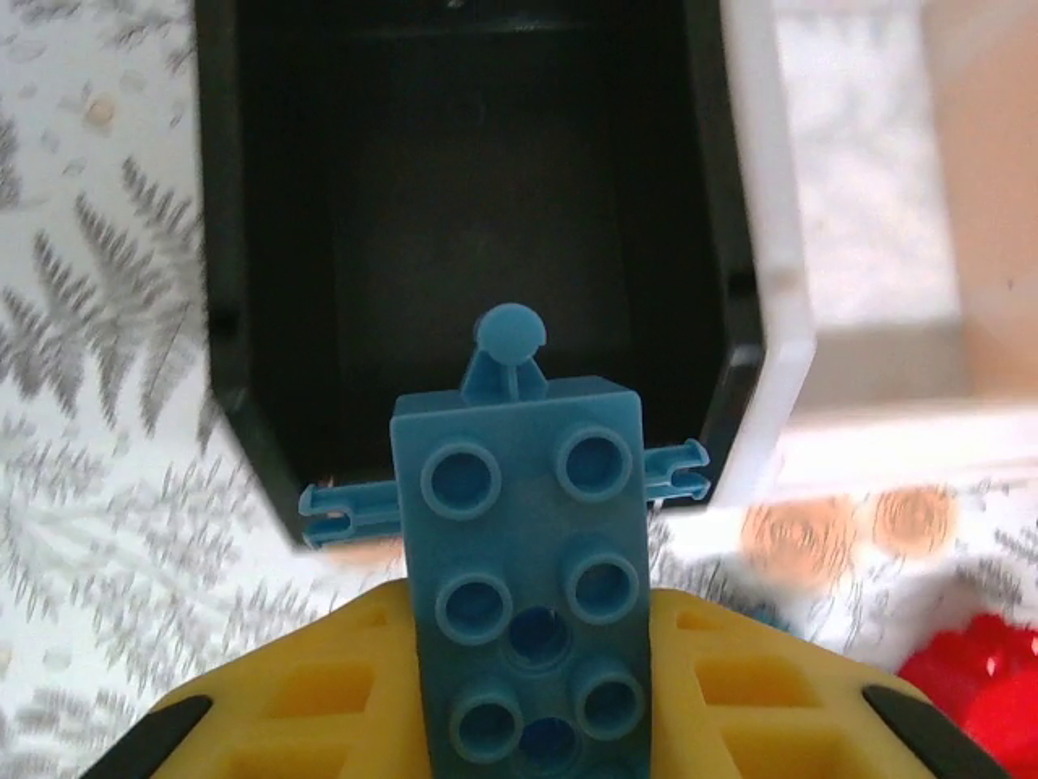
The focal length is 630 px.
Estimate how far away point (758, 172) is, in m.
0.142
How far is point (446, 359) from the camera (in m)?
0.208
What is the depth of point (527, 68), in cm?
21.7
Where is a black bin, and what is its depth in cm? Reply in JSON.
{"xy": [424, 163], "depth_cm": 21.3}
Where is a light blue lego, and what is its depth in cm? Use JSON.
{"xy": [527, 479], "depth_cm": 7.5}
